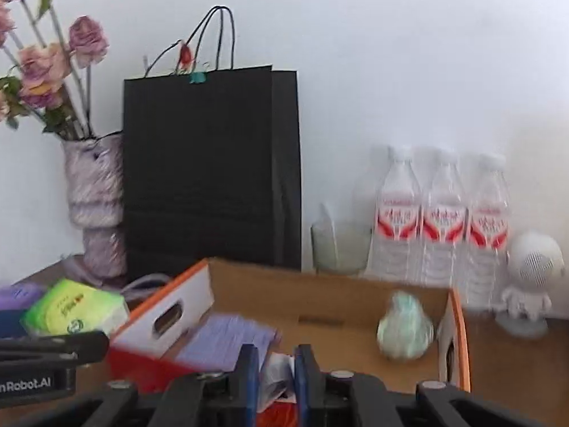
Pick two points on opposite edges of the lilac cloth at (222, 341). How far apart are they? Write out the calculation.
Actual size ≈ 9.5 cm
Edges: (189, 341), (270, 343)
Size in pixels = √((270 − 189)² + (343 − 341)²) = 81 px
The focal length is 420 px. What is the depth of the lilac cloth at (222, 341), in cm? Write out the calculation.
Depth = focal length × actual size ÷ size in pixels = 420 × 9.5 ÷ 81 = 49.3 cm
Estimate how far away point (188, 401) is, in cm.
8.1
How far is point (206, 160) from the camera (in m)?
0.550
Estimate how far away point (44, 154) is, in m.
0.802
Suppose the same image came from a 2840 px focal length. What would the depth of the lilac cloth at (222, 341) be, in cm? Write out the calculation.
Depth = focal length × actual size ÷ size in pixels = 2840 × 9.5 ÷ 81 = 333.1 cm
